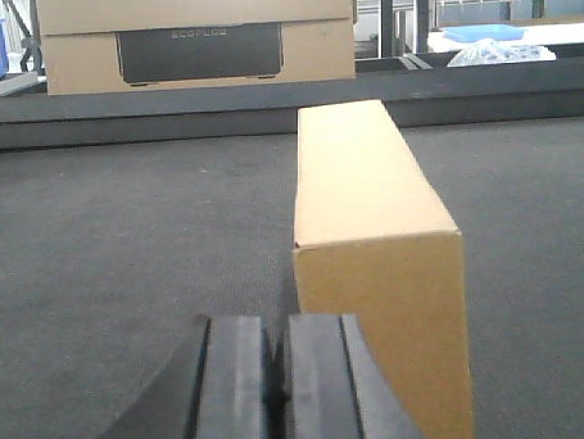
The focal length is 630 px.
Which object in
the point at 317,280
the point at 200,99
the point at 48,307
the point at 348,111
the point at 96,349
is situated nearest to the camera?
the point at 317,280

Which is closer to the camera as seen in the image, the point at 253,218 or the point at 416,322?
the point at 416,322

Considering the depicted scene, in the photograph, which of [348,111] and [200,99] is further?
[200,99]

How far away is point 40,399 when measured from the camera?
38.2cm

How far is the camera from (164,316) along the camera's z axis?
1.522ft

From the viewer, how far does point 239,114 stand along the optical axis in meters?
0.935

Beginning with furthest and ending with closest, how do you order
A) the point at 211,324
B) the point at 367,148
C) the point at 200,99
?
the point at 200,99, the point at 367,148, the point at 211,324

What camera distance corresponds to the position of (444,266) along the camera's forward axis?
20.0 centimetres

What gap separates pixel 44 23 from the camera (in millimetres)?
916

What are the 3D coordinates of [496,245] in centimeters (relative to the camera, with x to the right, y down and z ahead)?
(17.1, 2.1, 54.6)

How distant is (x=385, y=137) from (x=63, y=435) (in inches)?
9.25

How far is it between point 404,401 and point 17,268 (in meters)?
0.414

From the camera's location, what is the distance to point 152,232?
2.012 ft

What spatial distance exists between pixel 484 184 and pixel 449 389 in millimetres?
505

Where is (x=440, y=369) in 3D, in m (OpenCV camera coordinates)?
(0.049, 0.049, 0.218)

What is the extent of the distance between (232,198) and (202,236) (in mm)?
102

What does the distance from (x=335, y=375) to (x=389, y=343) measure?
131mm

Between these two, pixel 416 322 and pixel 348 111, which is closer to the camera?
pixel 416 322

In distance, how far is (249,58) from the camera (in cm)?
93.4

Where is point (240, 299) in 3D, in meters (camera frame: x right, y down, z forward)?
(-0.038, 0.060, 0.480)

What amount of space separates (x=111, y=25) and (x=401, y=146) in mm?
735

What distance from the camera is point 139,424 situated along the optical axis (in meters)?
0.087

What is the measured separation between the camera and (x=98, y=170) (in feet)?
2.729
